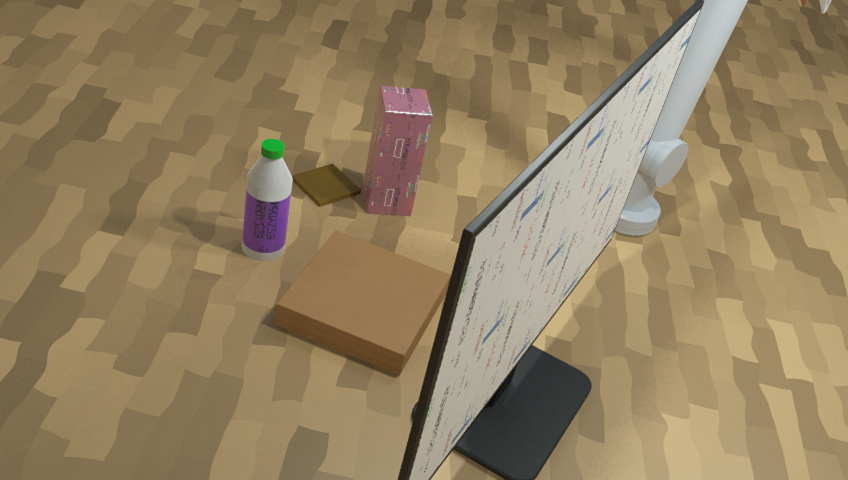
Input: What depth does the camera see the bottle at x=267, y=204 at? No need to be exact.
Output: 1.3 meters
Input: Estimate the distance between the camera and the box at x=363, y=301. No need to be exact.
Output: 1.2 meters
Input: When you look at this photo, can you tell me which of the two, the monitor at x=533, y=281 or the tile at x=326, y=185, is positioned farther away from the camera that took it?
Output: the tile
